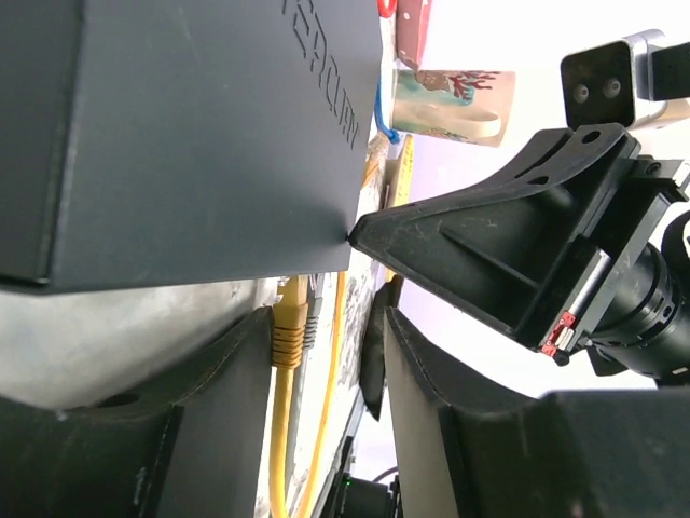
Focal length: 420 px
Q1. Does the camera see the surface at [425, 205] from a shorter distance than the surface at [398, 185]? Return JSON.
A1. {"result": true}

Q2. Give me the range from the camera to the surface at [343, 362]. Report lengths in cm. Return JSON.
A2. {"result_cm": 41.4}

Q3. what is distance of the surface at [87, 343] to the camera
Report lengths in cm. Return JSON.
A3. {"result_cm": 7.2}

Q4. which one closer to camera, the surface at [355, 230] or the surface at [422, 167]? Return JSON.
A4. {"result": "surface at [355, 230]"}

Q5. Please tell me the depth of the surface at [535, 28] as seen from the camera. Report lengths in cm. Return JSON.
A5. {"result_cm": 66.5}

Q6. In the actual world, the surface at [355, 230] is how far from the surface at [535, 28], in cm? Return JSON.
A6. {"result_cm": 68.3}

